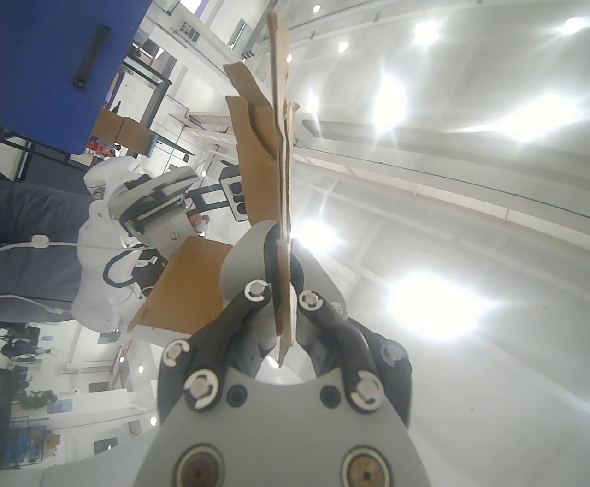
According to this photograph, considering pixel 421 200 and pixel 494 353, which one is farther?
pixel 421 200

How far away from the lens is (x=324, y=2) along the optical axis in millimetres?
4554

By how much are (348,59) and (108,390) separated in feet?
34.93

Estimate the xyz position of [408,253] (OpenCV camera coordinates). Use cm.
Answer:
(253.7, 21.6, 456.4)

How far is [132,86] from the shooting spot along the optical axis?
13.096ft

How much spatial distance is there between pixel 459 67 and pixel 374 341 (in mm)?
5452

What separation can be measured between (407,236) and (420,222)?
0.40m

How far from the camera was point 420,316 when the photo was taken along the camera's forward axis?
13.503 ft

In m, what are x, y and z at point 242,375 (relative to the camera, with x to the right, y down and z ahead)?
(-0.013, 0.039, 0.065)

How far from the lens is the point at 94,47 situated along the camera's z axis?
39.9 cm

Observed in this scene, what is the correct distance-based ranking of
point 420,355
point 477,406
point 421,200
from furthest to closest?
point 421,200 > point 420,355 > point 477,406

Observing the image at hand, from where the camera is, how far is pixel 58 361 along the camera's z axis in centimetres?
550.8

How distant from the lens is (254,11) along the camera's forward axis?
5.00 m

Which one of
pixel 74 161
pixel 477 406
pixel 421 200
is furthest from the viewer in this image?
pixel 421 200

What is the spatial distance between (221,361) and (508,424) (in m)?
4.62

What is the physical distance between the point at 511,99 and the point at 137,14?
16.671ft

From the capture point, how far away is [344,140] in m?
5.69

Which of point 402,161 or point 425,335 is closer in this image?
point 425,335

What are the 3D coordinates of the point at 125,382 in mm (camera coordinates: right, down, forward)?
(-4612, 3978, 6004)

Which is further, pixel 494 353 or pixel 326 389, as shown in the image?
pixel 494 353

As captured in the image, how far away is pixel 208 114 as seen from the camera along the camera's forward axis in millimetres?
6556

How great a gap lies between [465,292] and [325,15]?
21.157ft

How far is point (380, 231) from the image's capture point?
196.73 inches
